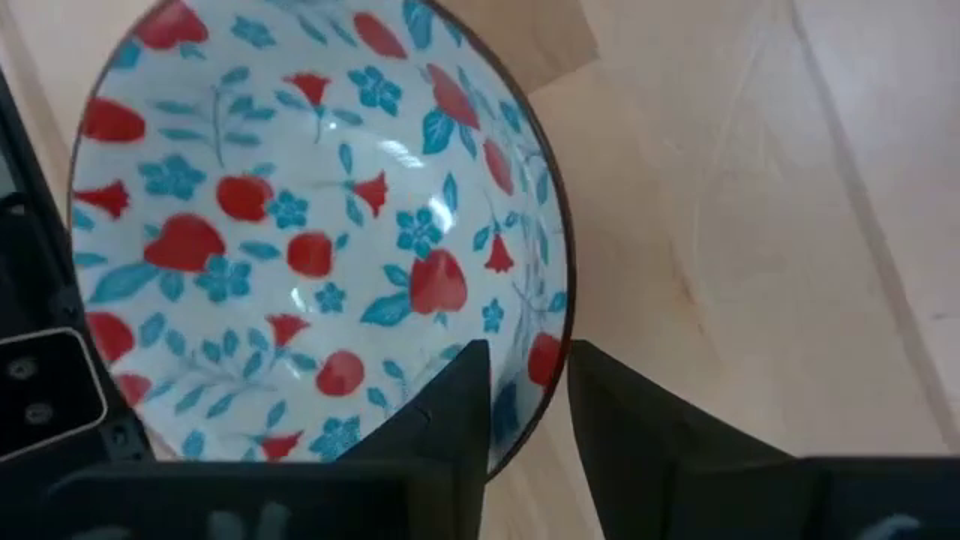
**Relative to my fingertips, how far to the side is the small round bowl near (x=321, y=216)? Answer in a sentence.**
The left/right gap between the gripper fingers and the small round bowl near (x=321, y=216) measures 5.9 centimeters to the left.

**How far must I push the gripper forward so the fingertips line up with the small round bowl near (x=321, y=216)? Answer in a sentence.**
Along the tool axis, the small round bowl near (x=321, y=216) sits beyond the tool tip by 4.8 centimeters.

